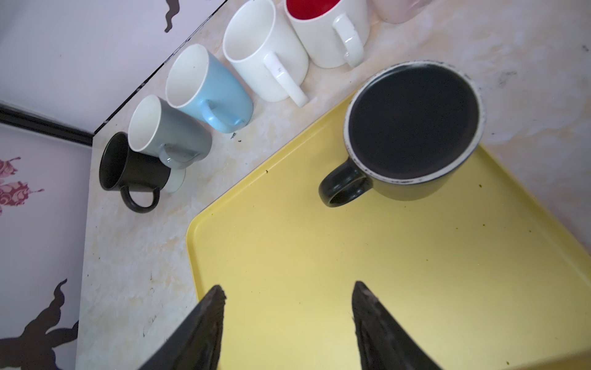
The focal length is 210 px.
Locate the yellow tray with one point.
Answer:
[319, 256]

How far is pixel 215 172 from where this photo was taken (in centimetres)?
36.3

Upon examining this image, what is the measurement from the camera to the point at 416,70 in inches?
5.53

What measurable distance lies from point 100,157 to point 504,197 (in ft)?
2.838

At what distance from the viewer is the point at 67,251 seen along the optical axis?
52.9 centimetres

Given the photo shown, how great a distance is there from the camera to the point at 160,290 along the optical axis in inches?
14.73

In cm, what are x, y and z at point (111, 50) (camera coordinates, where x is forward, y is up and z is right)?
(49.2, 28.3, -42.1)

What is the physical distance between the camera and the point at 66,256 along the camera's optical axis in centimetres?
52.6

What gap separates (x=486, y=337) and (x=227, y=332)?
28.2 centimetres

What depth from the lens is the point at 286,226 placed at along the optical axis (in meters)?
0.272

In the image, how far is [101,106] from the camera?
0.597 m

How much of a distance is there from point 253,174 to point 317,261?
144 mm

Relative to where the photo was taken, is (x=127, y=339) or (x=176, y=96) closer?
(x=176, y=96)

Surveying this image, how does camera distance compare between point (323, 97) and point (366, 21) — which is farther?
point (323, 97)

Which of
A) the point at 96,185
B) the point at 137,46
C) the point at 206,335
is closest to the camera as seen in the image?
the point at 206,335

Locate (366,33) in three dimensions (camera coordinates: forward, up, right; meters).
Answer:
(0.248, 0.161, 0.094)

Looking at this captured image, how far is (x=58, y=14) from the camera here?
419 millimetres

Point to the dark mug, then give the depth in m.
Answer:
(412, 128), 0.135 m

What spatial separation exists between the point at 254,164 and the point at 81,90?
57.9 centimetres
